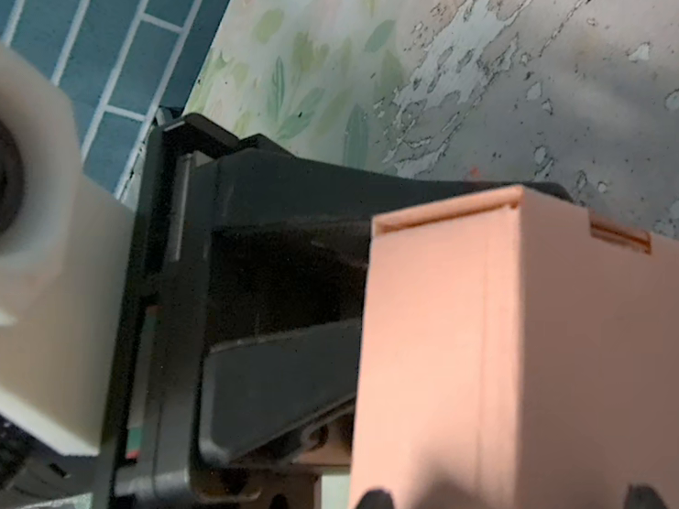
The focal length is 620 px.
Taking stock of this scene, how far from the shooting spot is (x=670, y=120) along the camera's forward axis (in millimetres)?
176

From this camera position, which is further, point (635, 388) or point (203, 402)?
point (203, 402)

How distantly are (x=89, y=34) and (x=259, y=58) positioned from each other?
0.699 feet

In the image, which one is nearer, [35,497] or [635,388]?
[635,388]

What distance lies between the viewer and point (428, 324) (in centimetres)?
10.4

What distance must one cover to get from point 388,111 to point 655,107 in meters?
0.159

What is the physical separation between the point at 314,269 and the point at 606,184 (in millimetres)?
100

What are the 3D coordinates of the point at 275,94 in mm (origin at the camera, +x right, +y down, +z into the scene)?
(-40, -103, 443)

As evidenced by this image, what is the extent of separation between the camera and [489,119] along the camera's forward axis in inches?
9.86

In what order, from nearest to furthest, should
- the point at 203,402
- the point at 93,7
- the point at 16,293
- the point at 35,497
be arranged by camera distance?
the point at 16,293 < the point at 203,402 < the point at 35,497 < the point at 93,7

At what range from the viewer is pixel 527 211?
0.303 feet

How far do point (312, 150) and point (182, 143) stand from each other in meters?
0.208

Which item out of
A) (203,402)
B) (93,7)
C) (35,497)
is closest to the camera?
(203,402)

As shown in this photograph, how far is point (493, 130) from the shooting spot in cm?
24.7

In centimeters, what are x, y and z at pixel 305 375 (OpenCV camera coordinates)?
(-0.5, 2.2, 13.3)

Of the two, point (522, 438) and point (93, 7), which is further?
point (93, 7)

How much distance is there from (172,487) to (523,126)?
0.164m

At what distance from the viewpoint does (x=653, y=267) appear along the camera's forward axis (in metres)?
0.110

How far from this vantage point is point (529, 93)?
0.232 meters

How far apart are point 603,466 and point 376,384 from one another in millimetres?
40

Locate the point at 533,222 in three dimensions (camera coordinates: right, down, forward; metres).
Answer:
(0.030, -0.004, 0.093)

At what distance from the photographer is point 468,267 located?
9.8 centimetres

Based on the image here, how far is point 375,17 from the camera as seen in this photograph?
34.5 centimetres
